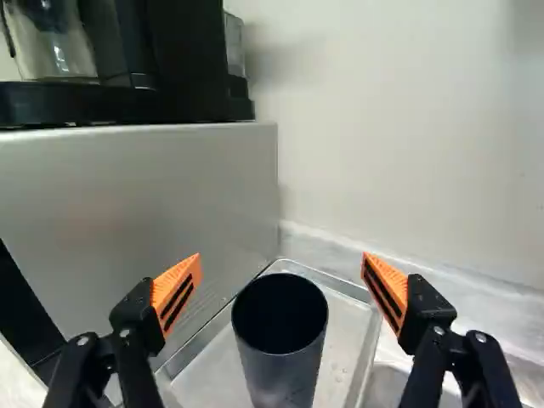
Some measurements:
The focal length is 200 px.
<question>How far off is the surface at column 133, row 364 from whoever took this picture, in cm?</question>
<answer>Approx. 9.0 centimetres</answer>
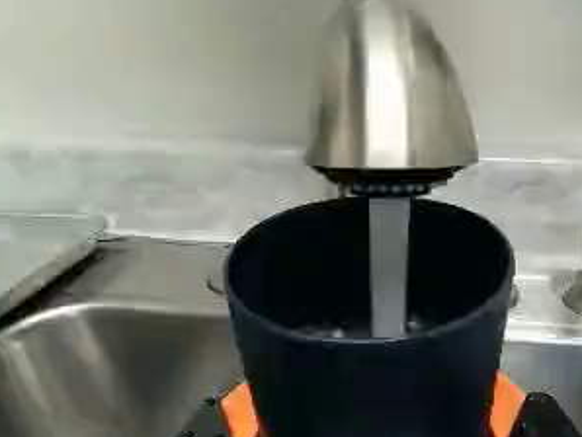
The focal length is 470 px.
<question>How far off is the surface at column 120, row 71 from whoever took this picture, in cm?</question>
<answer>Approx. 49.6 centimetres</answer>
